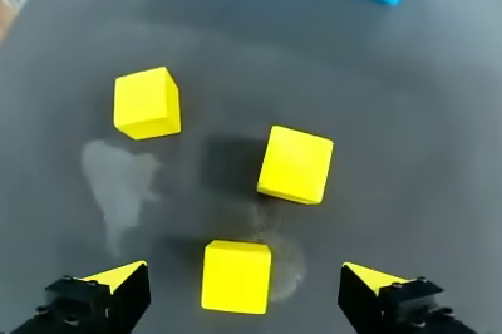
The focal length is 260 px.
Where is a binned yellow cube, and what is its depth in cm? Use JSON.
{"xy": [296, 163], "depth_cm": 12.0}
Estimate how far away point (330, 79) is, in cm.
15.8
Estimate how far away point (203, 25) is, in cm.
16.8
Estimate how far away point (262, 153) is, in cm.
15.2
